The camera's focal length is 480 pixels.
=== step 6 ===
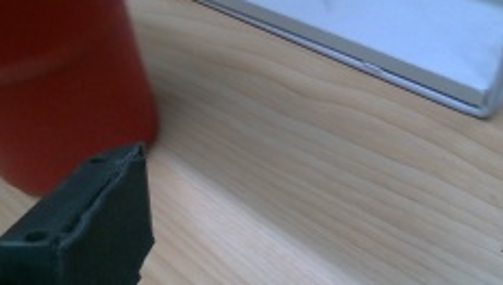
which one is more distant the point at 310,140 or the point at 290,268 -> The point at 310,140
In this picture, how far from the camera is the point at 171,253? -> 192 mm
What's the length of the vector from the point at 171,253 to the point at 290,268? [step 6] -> 48 mm
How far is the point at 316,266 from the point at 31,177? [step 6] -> 125 mm
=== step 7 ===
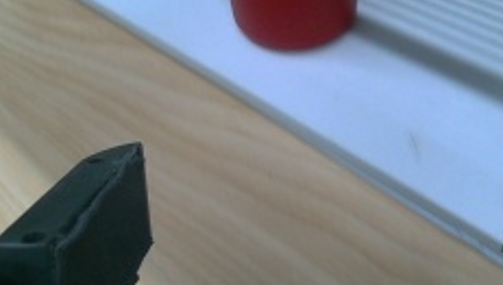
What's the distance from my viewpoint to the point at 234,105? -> 278 mm
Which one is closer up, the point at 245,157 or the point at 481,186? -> The point at 481,186
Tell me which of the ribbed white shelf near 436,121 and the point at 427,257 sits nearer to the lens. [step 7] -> The point at 427,257
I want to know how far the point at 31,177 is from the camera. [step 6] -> 208 mm
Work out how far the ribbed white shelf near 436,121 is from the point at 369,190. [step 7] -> 56 mm
